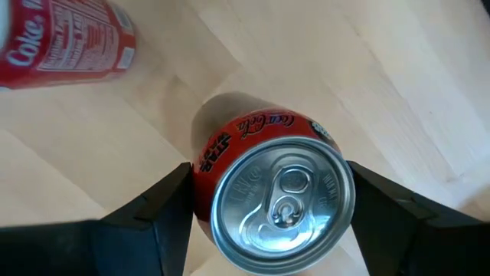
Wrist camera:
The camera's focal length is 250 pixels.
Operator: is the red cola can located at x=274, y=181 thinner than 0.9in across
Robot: Nope.
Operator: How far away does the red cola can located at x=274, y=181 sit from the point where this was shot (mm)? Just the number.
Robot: 86
